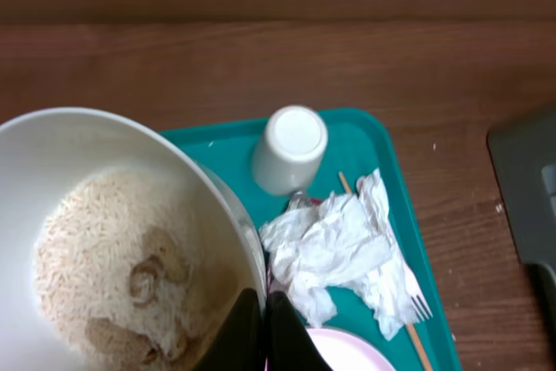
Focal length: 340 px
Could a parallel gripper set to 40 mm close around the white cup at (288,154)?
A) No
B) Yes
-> A)
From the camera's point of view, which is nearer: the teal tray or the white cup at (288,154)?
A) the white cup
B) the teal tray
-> A)
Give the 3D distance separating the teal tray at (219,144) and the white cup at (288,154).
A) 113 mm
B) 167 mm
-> A)
